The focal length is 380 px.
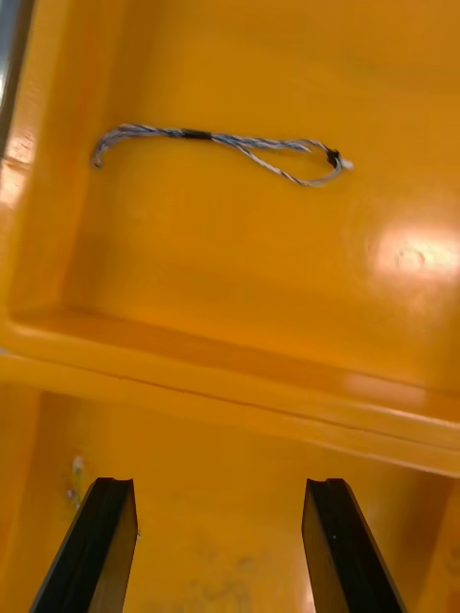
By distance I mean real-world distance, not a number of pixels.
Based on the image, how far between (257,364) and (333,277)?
8.5 centimetres

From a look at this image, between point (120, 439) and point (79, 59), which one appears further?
point (120, 439)

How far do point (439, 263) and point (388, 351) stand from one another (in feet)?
0.23

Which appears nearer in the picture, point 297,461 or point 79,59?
point 79,59

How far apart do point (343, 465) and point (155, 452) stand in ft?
0.44

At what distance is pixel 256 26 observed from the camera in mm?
247

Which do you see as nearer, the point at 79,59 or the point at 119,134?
the point at 79,59

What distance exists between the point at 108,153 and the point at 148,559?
28.1 cm

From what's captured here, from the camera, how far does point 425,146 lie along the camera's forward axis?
0.26 meters

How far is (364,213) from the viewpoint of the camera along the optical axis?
0.841 ft

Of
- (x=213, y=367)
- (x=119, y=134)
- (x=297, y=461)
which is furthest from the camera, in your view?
(x=297, y=461)

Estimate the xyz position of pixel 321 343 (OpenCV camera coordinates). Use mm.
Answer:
(69, 26, 260)

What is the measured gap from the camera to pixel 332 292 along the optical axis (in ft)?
0.85

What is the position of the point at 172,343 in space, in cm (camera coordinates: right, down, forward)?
(-2.9, 2.2, 22.4)

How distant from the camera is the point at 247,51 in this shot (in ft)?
0.81

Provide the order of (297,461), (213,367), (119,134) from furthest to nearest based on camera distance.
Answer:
(297,461) → (119,134) → (213,367)

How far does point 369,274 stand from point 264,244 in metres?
0.07

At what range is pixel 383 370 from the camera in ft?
0.86

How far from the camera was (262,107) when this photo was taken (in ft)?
0.82

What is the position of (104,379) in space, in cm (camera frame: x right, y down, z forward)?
(-6.0, 3.8, 19.2)

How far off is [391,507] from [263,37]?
338 mm

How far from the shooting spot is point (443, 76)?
0.831 ft

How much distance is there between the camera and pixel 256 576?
26.9 cm
